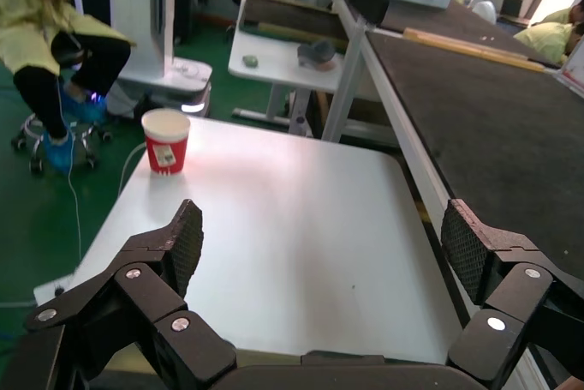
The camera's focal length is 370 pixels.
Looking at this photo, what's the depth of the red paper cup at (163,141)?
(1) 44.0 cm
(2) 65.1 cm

2

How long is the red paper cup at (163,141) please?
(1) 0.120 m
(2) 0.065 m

1

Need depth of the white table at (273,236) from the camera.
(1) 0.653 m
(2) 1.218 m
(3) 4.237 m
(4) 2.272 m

1

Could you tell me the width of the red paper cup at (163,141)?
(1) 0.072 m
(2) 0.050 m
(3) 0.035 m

1

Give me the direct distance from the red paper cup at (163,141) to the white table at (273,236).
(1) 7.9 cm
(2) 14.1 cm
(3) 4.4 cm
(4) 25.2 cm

4

